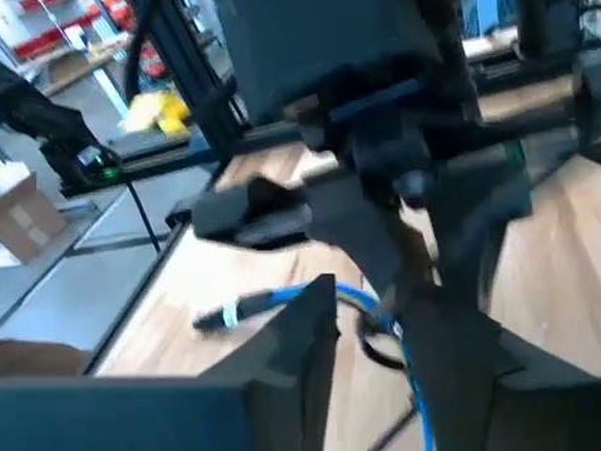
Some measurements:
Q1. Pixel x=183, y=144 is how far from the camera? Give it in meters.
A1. 0.534 metres

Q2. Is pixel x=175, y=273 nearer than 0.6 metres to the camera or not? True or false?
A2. True

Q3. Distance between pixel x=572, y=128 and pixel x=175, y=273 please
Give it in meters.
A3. 0.308 metres

